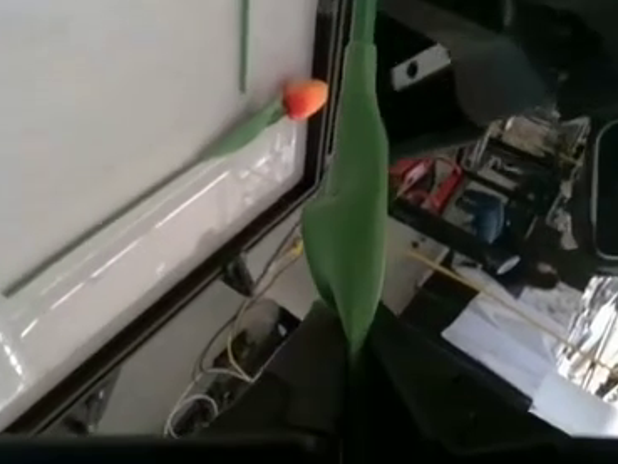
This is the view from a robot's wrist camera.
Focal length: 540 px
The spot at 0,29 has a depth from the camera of 27.6 centimeters.
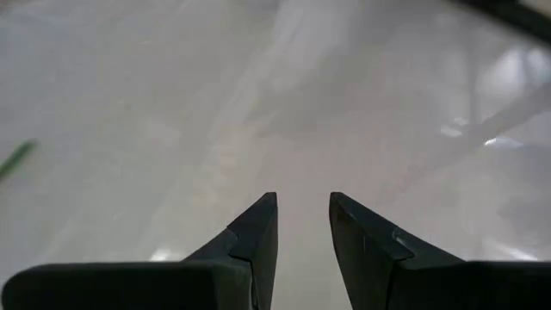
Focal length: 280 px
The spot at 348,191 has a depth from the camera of 25.7 centimeters.
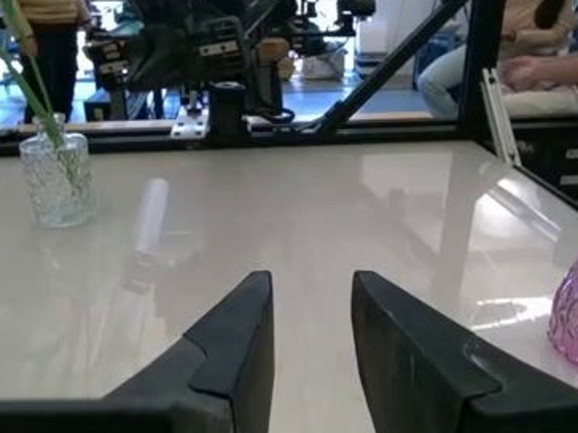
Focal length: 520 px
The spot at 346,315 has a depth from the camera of 39.7 centimeters.
